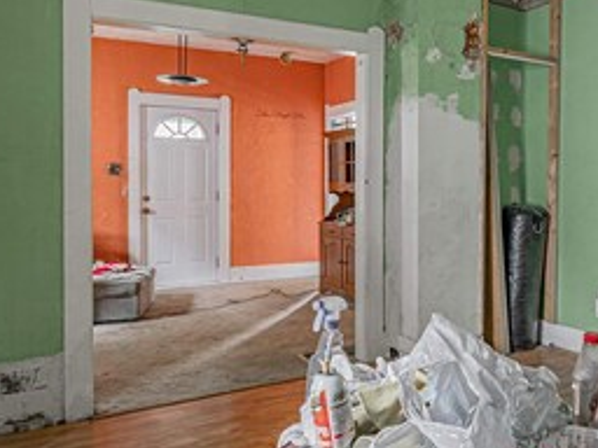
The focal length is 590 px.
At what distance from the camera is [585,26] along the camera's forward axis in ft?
11.6

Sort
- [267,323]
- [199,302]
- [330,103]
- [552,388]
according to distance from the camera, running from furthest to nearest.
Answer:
1. [330,103]
2. [199,302]
3. [267,323]
4. [552,388]

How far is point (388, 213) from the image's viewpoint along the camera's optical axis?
3820 mm

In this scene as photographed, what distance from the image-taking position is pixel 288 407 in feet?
10.8

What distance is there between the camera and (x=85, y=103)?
3.34 m

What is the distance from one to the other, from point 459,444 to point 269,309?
5.02 meters

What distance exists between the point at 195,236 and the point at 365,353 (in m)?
3.97

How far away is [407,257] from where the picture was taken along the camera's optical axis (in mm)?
3629

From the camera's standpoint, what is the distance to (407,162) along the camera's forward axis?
359 cm

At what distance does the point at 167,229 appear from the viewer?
740 centimetres

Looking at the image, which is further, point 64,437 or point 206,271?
point 206,271

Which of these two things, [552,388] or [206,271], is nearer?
[552,388]

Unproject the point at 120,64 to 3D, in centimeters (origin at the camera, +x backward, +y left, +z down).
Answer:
(-713, 184, -180)

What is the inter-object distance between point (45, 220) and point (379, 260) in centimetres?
183

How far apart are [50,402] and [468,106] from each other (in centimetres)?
276

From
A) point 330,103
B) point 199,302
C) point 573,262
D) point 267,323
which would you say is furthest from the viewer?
point 330,103

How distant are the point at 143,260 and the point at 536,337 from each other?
4.70 metres

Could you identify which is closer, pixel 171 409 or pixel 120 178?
pixel 171 409

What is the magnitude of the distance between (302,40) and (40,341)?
2103 mm

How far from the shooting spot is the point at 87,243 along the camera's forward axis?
3378 mm

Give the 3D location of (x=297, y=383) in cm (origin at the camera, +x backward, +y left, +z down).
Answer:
(-368, -5, 94)

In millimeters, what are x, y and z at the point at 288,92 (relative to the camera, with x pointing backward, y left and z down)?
(-7622, 49, -1684)

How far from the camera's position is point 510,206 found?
3.99m
